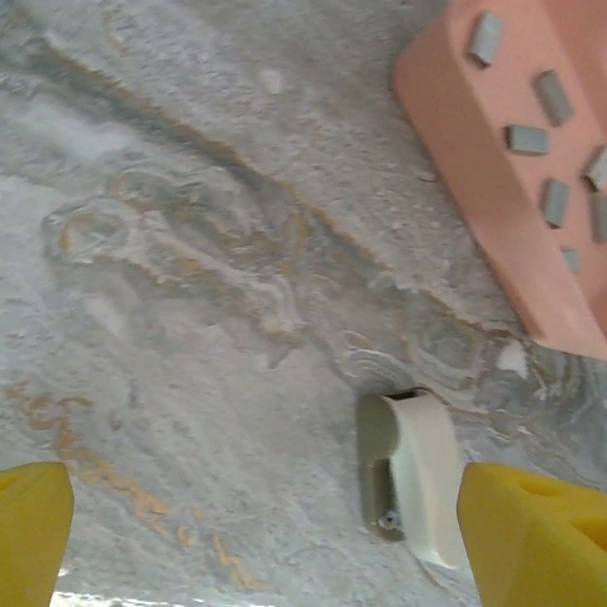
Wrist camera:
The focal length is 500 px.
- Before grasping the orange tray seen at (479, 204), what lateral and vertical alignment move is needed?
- In its own frame, the gripper should go toward the orange tray seen at (479, 204) by 9.7 cm right and 1.6 cm up.
